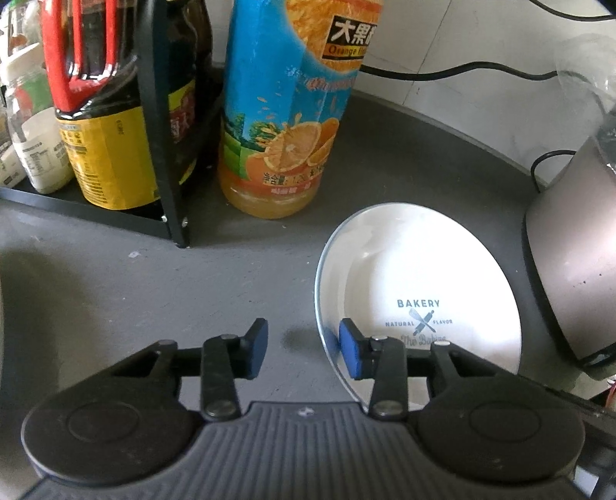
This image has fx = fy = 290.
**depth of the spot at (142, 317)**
I'd say 164 millimetres.

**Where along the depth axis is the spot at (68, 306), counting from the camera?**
The camera is 150 millimetres from the spot at (68, 306).

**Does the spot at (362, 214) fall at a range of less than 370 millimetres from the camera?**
yes

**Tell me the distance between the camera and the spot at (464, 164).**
I'd estimate 327 millimetres.

